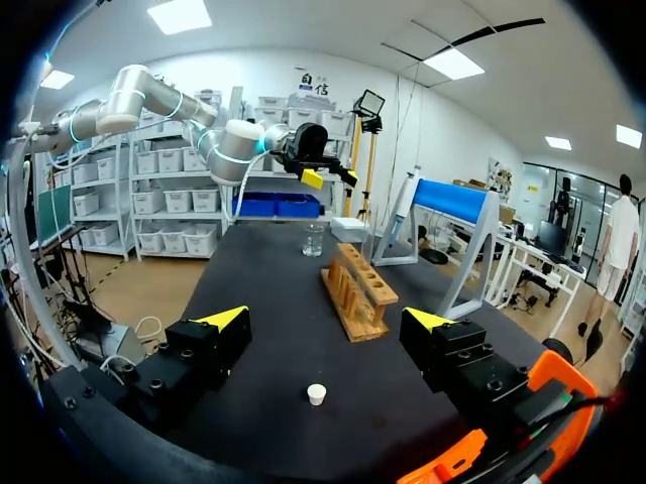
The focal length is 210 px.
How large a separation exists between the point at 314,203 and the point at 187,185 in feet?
5.064

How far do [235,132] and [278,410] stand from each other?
536 millimetres

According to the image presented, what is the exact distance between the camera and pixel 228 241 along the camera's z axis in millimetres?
677

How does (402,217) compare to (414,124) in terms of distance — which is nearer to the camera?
(402,217)

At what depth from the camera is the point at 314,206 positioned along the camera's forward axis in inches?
80.76

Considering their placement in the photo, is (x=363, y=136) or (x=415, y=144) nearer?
(x=363, y=136)

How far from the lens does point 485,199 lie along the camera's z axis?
0.323 meters

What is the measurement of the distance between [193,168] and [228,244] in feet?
4.984

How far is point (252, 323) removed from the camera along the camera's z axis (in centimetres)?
33.2

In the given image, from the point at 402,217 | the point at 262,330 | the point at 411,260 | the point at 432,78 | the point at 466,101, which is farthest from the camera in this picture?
the point at 466,101

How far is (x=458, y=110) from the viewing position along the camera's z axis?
273.3 cm

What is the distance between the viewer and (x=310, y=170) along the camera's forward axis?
1.199 feet

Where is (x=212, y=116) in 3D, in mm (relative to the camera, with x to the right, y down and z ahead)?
(-439, -457, 631)

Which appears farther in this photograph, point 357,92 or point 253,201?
point 357,92

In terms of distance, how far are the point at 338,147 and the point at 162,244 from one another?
228.3 centimetres

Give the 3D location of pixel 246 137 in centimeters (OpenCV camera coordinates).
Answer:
(-19.3, -23.5, 44.4)

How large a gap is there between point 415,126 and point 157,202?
11.437 feet

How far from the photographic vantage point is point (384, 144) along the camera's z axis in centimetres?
259.8

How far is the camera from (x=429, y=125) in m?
2.694

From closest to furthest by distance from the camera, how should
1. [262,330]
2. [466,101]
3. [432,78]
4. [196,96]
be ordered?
[262,330] < [196,96] < [432,78] < [466,101]

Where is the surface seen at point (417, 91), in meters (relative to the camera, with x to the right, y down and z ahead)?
(1.362, -2.199, 2.468)

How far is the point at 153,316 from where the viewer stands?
1.102 meters

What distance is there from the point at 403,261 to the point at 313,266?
0.284 meters
